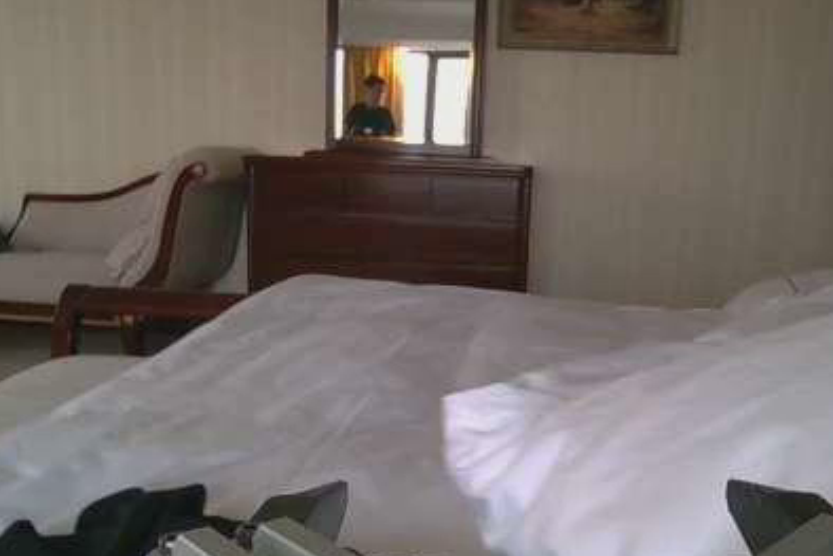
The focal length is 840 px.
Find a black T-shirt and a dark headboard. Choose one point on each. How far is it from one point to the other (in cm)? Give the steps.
Black T-shirt: pixel (366, 121), depth ≈ 366.7 cm
Dark headboard: pixel (332, 212), depth ≈ 331.7 cm
Difference in the image plane ≈ 44.8 cm
Depth difference = 366.7 - 331.7 = 35.0 cm
Total distance = √(difference in the image plane² + depth difference²) = √(44.8² + 35.0²) = 56.9 cm
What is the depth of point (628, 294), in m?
3.77
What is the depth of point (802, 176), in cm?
364.0
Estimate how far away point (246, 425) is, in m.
0.94
